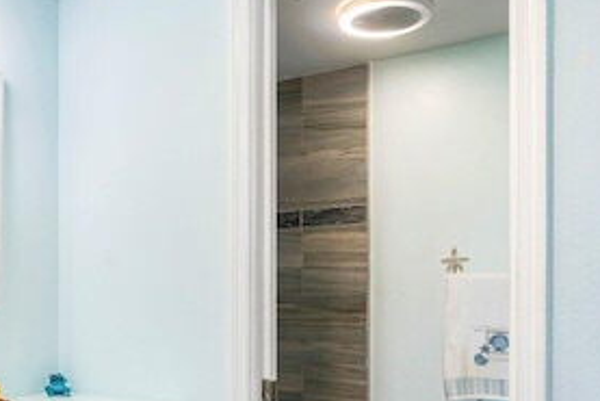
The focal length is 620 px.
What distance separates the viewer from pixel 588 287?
1.24 meters

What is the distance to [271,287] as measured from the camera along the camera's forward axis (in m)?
1.63

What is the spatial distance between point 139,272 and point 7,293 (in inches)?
16.1

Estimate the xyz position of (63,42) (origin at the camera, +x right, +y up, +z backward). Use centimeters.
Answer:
(-76, 49, -202)

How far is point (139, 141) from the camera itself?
1814 mm

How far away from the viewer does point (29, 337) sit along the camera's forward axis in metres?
1.79

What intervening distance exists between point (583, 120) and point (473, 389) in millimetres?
1301

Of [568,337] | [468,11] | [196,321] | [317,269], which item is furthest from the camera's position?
[317,269]

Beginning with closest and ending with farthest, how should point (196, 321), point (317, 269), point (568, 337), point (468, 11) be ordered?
point (568, 337) < point (196, 321) < point (468, 11) < point (317, 269)

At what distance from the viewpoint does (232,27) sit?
1.69 meters

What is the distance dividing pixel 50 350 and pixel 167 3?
3.60 feet

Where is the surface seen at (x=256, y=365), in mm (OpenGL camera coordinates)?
(-114, -430, -1556)

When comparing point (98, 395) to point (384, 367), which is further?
point (384, 367)

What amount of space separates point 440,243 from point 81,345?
1.41 metres

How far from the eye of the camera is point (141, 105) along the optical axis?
5.99 feet

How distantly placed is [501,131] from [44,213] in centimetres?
166

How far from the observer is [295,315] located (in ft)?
9.17

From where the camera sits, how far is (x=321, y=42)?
253 cm

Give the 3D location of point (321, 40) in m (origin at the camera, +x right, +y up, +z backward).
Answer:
(0.07, 0.59, -2.50)

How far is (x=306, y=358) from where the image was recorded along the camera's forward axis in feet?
8.98

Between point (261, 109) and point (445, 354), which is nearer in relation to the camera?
point (261, 109)

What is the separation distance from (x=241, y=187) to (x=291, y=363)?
142cm

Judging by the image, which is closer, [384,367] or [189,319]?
[189,319]
